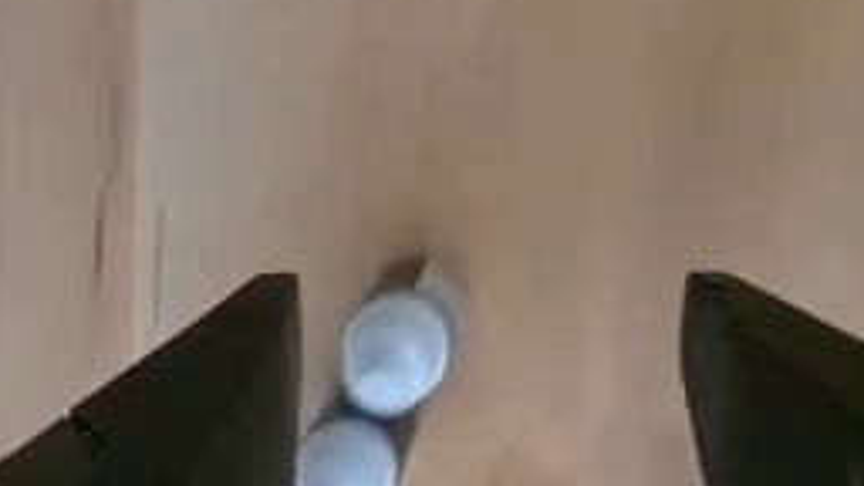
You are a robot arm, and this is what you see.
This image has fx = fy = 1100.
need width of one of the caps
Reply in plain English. 1.8 cm wide.
